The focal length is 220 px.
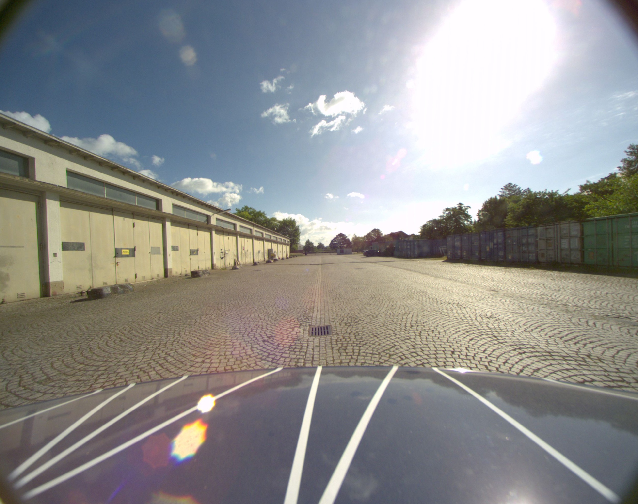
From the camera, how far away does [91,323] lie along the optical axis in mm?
5322

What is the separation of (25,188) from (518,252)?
25.1m

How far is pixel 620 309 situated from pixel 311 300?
814cm

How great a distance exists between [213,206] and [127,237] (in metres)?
8.64

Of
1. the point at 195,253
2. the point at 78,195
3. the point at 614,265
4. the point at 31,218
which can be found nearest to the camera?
the point at 31,218

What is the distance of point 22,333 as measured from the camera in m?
4.74

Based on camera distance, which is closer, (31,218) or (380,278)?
(31,218)

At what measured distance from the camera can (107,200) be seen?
10.4 m

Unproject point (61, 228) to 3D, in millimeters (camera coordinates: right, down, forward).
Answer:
(-9729, -965, 8419)

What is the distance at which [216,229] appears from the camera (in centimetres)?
2072

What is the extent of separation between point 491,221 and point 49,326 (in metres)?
62.9

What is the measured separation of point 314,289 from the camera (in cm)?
995

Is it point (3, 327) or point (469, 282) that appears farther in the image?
point (469, 282)

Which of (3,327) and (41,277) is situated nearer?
(3,327)

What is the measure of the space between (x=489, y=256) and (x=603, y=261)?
24.1ft

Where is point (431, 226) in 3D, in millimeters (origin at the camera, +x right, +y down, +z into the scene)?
(32955, -8324, 66658)

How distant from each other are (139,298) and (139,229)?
5.77m

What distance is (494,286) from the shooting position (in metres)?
9.02

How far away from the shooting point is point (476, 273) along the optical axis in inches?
501

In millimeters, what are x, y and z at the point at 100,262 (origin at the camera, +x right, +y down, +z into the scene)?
(-9663, 350, 9863)

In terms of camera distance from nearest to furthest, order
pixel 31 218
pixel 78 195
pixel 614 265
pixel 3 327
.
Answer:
1. pixel 3 327
2. pixel 31 218
3. pixel 78 195
4. pixel 614 265

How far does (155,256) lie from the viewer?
1306 centimetres

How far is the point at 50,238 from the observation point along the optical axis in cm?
795
